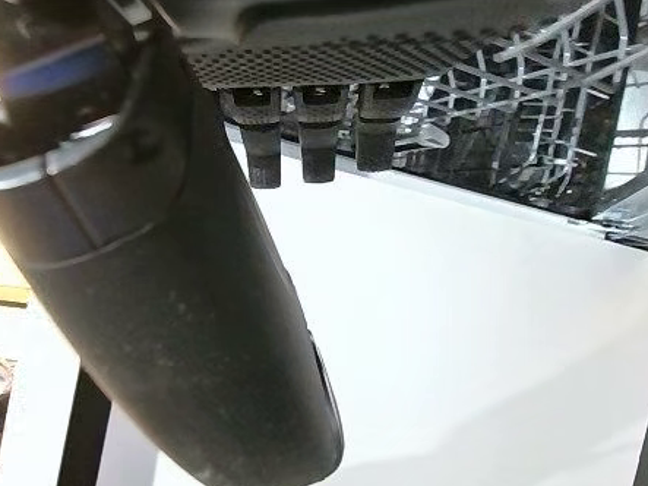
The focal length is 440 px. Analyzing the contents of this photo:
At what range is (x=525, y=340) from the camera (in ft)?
1.773

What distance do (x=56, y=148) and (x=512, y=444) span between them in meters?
0.602

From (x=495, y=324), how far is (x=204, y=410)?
1.630 ft

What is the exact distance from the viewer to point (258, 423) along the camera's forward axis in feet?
0.253

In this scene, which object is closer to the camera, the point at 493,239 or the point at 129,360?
the point at 129,360

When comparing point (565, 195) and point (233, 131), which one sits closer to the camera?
point (233, 131)

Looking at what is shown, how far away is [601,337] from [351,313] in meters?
0.387

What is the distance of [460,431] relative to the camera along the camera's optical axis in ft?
1.622

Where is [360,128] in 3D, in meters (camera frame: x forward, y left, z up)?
(0.161, -0.012, 0.040)

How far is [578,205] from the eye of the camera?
1.756 feet

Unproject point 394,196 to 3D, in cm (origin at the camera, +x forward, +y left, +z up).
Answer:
(44.7, -6.8, 4.5)

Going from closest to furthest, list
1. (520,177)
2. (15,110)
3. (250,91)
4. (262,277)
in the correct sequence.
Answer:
1. (15,110)
2. (262,277)
3. (250,91)
4. (520,177)

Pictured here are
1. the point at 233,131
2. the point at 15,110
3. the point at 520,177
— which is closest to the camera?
the point at 15,110

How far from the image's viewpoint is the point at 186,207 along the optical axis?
0.182ft

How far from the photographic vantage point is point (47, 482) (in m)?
0.287

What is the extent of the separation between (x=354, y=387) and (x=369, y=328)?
2.29 inches

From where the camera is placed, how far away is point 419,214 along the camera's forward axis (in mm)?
462

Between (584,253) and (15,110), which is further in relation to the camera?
(584,253)

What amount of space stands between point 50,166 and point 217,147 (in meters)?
0.021

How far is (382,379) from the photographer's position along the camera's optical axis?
444 millimetres

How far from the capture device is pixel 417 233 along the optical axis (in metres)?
0.461

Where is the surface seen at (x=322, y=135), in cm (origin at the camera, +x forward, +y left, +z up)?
(16.9, 0.1, 4.0)

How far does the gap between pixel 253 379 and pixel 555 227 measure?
1.864ft
